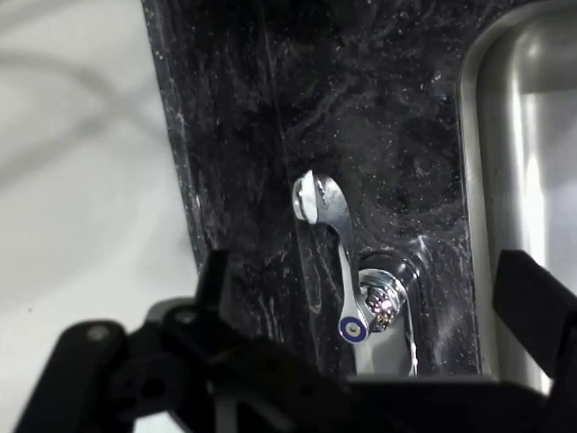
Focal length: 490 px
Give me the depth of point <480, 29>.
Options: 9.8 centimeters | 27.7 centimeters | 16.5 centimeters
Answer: 27.7 centimeters
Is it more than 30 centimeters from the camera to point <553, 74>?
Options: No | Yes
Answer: Yes
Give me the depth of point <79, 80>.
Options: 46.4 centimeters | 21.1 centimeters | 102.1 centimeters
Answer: 21.1 centimeters
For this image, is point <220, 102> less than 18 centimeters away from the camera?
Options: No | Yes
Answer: No
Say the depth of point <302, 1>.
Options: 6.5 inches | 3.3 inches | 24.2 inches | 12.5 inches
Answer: 12.5 inches
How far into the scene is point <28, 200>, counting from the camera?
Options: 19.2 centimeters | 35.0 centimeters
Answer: 19.2 centimeters
